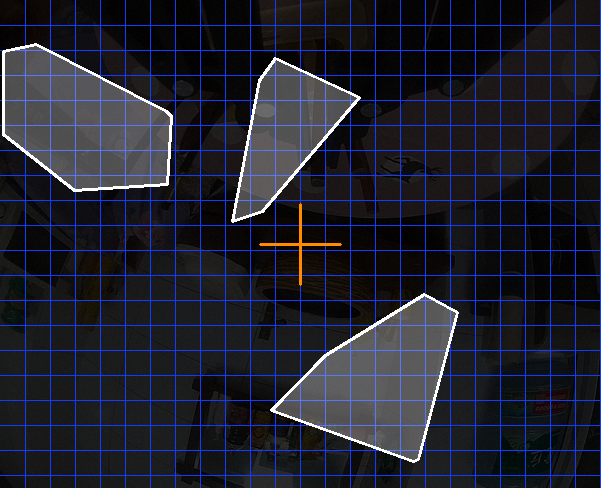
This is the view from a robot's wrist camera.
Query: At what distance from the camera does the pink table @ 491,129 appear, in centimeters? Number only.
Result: 27.8
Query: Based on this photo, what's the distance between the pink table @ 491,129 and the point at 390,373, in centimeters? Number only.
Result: 101.4
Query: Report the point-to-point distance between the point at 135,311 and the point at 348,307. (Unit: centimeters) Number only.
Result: 101.1
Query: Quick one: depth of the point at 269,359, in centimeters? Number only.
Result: 103.1
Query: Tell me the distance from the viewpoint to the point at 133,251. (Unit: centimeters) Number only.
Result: 115.6
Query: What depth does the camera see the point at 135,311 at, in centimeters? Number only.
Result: 110.2
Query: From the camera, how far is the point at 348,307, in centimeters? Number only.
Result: 93.4
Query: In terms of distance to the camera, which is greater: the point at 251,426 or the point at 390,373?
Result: point at 390,373
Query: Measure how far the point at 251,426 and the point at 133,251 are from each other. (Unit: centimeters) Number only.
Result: 97.7
